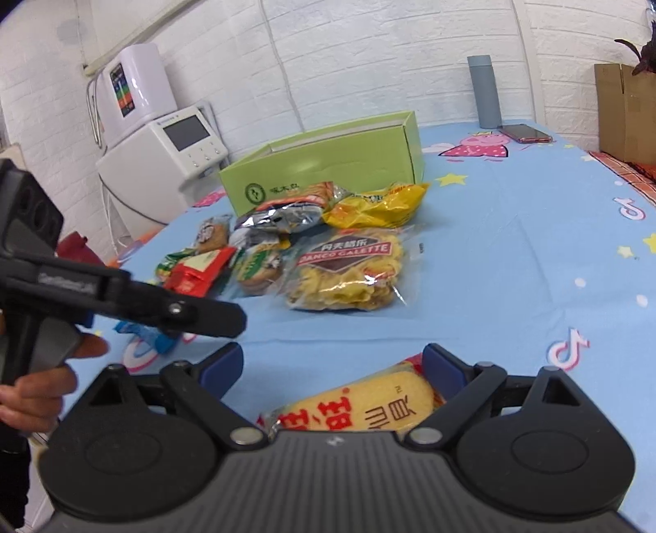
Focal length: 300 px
the yellow cake packet seen at (361, 410) range from camera - 14.0 cm.
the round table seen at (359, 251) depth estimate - Not in view.
phone pixel - (527, 133)
grey flask position in the image - (486, 92)
more distant: pixel (478, 53) or pixel (362, 425) - Pixel (478, 53).
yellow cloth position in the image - Yellow cloth not found.
